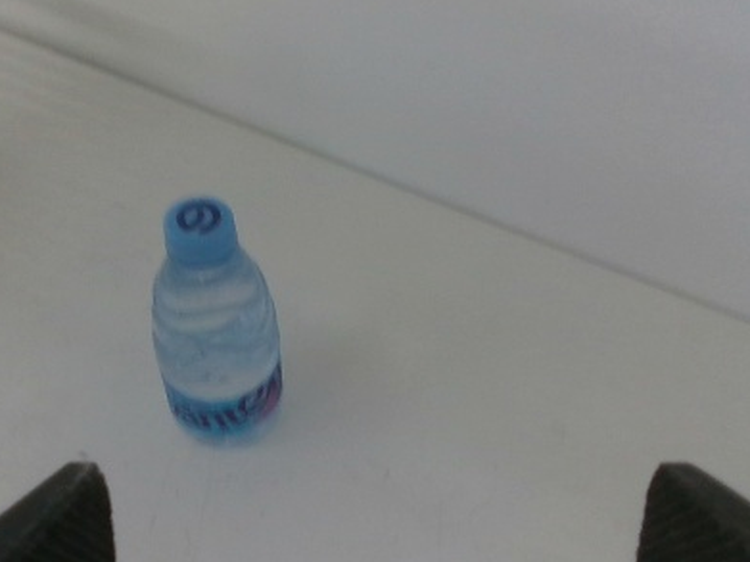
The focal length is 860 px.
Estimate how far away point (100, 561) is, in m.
0.113
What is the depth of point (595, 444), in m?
0.503
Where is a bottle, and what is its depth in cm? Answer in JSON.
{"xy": [215, 315], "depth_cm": 40.6}
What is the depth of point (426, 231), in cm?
60.6
